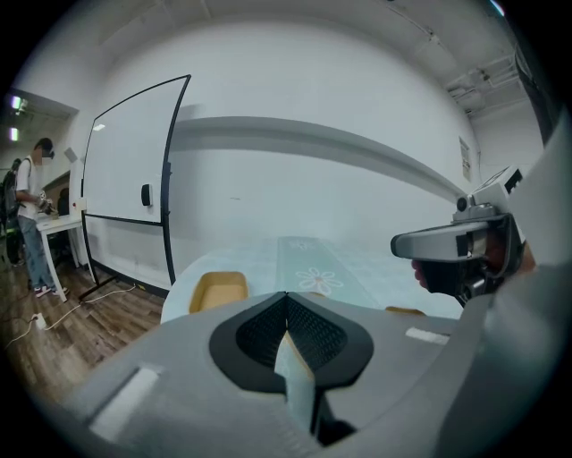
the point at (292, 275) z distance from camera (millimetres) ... 450
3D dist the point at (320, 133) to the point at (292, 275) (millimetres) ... 912
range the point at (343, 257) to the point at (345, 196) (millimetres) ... 512
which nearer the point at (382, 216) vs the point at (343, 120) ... point at (343, 120)
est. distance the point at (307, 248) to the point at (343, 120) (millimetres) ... 853
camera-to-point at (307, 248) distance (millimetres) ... 750
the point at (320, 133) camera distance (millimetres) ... 808
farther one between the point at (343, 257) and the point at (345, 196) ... point at (345, 196)
